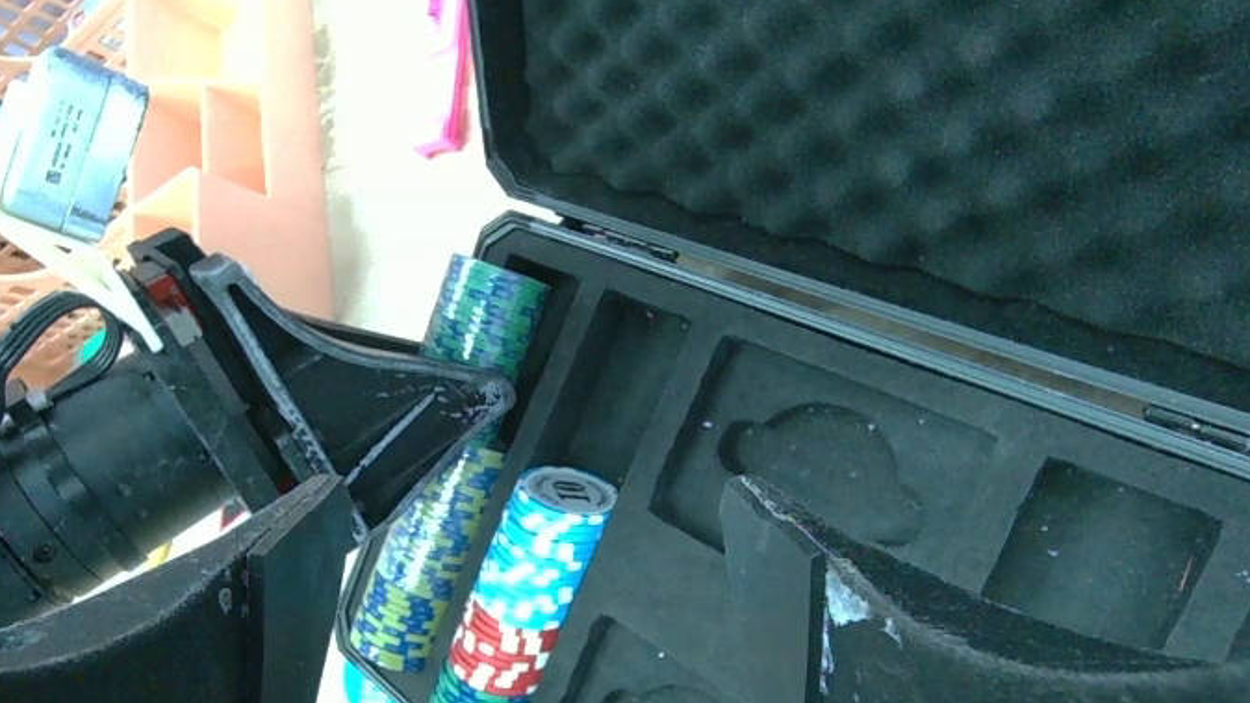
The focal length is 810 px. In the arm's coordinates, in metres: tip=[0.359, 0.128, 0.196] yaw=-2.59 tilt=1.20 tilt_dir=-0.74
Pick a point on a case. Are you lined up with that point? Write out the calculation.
Case: pixel (918, 173)
Where the gripper would land if lowered vertically: (780, 528)
Error right in the picture ≈ 0.054 m
Error up in the picture ≈ 0.099 m
Picture right, in the arm's axes = (cos(yaw), sin(yaw)) = (cos(-2.59), sin(-2.59)) = (-0.852, -0.524)
Picture up, in the arm's axes = (-sin(yaw), cos(yaw)) = (0.524, -0.852)
Move = error right * picture right + error up * picture up = 0.054 * (-0.852, -0.524) + 0.099 * (0.524, -0.852) = (0.006, -0.113) m
Target = tip + move = (0.359, 0.128) + (0.006, -0.113) = (0.365, 0.015) m
Length of the move = sqrt(0.006^2 + (-0.113)^2) = 0.113 m
Lined up (within 0.02 m)? 0.113 >= 0.02, so no
